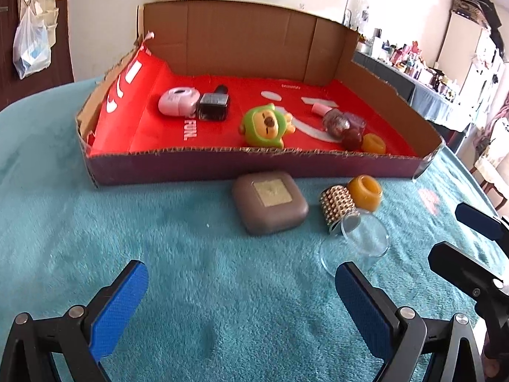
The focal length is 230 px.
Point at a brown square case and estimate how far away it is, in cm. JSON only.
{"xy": [270, 202], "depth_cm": 15.4}
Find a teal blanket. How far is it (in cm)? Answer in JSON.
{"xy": [58, 203], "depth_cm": 14.6}
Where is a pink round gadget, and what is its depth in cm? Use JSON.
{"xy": [179, 101], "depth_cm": 22.5}
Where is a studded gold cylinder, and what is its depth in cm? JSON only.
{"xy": [339, 205], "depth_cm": 15.7}
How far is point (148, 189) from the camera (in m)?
0.17
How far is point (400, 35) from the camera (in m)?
1.17
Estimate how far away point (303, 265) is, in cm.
14.3
